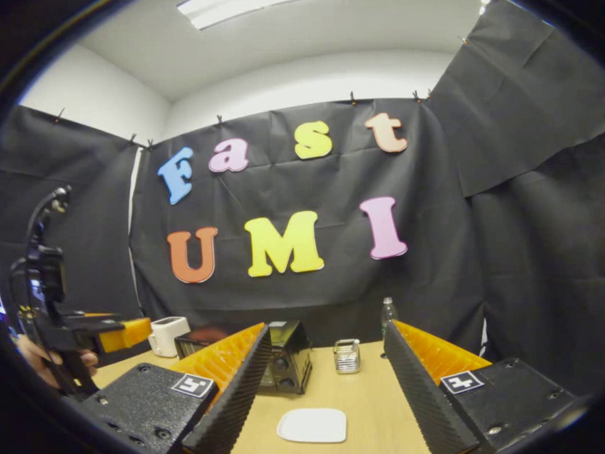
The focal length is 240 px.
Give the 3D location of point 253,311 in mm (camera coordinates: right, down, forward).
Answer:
(-240, 448, 1022)

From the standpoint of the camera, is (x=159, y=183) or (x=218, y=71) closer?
(x=159, y=183)

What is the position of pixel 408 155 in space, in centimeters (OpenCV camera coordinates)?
(54.3, -42.8, 107.0)

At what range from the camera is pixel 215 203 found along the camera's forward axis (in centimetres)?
123.7

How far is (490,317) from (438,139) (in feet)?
3.53

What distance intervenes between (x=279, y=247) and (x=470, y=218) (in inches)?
36.63

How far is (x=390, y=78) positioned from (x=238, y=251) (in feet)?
6.81

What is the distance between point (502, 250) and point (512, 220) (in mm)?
147

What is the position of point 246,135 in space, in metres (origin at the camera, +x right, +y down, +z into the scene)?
(-0.366, -0.654, 1.343)

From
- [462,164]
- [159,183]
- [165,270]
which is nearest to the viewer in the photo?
[462,164]

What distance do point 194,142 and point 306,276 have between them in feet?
4.20

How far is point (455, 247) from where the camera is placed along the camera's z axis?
0.88m

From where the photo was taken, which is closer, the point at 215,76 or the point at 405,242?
the point at 405,242

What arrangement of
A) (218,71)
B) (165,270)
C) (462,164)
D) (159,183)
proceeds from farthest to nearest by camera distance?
(218,71), (159,183), (165,270), (462,164)

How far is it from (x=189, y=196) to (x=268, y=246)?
641mm

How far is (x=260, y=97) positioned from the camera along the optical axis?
6.118 ft

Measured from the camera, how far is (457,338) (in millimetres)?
770

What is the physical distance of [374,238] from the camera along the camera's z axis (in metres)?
1.00

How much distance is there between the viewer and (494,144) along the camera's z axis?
0.68 metres

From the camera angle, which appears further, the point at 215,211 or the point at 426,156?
the point at 215,211

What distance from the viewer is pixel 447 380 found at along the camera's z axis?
0.06 m

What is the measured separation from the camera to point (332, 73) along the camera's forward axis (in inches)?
69.30

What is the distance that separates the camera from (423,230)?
37.88 inches
